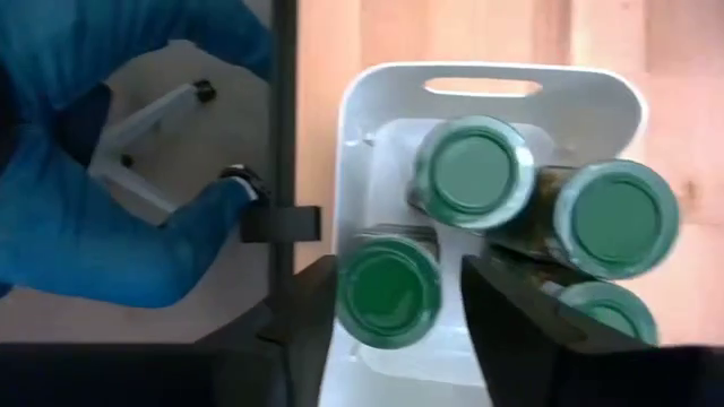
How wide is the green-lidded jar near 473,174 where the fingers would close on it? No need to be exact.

45 mm

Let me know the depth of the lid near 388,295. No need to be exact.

141 mm

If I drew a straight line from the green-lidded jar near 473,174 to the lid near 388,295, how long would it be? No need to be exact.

56 mm

